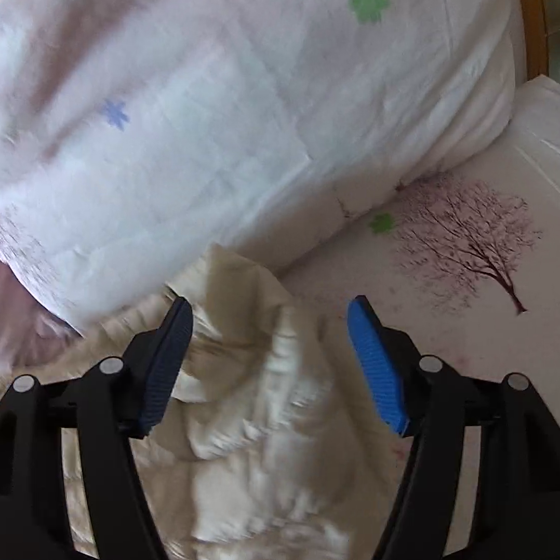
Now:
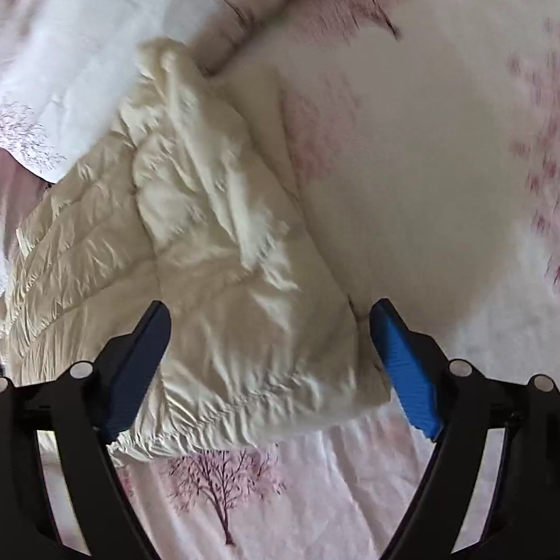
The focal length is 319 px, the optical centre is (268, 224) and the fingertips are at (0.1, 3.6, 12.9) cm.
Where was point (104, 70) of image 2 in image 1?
[156, 249]
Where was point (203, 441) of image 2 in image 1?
out of view
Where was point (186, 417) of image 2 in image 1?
out of view
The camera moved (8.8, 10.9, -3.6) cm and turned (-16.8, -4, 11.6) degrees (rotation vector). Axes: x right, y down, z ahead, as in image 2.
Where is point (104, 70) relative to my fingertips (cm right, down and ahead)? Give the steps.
Match in image 1: (156, 249)
Lens distortion: too large to triangulate
Estimated depth ≈ 23.8 cm
Right of the camera ≈ -14.9 cm
Down from the camera ≈ -14.0 cm
From the fingertips = (right, down, depth) − fingertips = (-14.9, -14.0, 23.8) − (0.1, 3.6, 12.9) = (-15.0, -17.6, 10.9) cm
Between the fingers? no
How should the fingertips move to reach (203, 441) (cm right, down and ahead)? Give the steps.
Match in image 1: out of view, so can't triangulate
Estimated depth ≈ 12.9 cm
Right of the camera ≈ -3.2 cm
Down from the camera ≈ 10.7 cm
From the fingertips = (right, down, depth) − fingertips = (-3.2, 10.7, 12.9) − (0.1, 3.6, 12.9) = (-3.3, 7.1, 0.0) cm
Between the fingers? no
